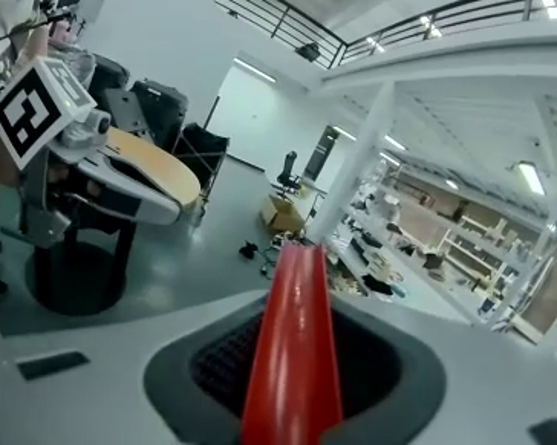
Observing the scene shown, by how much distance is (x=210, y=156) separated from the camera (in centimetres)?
229.0

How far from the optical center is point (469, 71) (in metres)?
1.28

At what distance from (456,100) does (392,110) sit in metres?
0.92

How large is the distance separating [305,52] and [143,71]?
4320 mm

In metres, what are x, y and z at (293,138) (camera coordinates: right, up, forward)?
(0.385, 2.321, 6.060)

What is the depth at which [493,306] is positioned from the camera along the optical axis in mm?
1232

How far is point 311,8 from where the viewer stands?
583.6cm

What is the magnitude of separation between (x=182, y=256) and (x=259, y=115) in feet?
16.12

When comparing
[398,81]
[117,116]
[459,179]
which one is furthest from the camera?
[398,81]

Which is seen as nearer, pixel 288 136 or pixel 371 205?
pixel 371 205

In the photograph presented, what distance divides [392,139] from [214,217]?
171.70 inches

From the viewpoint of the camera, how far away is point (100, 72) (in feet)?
5.19

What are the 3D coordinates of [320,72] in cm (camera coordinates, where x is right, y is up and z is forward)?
(86.8, 318.3, 419.8)

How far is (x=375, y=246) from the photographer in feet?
8.66

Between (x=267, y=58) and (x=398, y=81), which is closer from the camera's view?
(x=398, y=81)

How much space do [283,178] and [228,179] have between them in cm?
168.6

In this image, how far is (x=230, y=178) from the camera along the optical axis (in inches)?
170.60

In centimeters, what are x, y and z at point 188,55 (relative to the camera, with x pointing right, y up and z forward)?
(-118.8, 204.6, 236.2)

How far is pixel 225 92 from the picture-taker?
5.20m

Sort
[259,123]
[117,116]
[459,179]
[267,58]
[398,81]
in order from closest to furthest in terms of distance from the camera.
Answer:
[117,116], [459,179], [398,81], [267,58], [259,123]

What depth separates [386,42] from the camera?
3100 mm

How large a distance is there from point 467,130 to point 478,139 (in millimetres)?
270

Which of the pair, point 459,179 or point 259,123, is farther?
point 259,123
